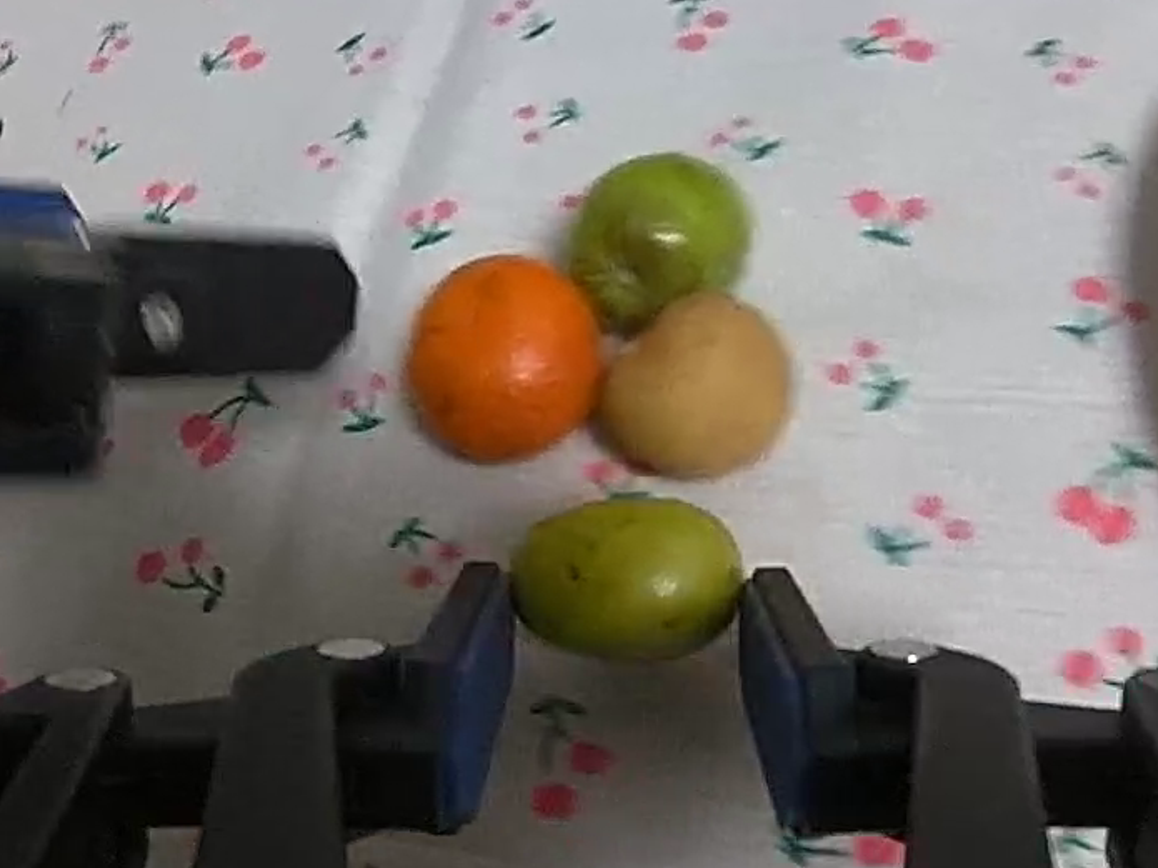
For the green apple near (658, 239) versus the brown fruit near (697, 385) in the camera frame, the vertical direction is up.
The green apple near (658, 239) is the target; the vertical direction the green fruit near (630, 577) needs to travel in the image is up.
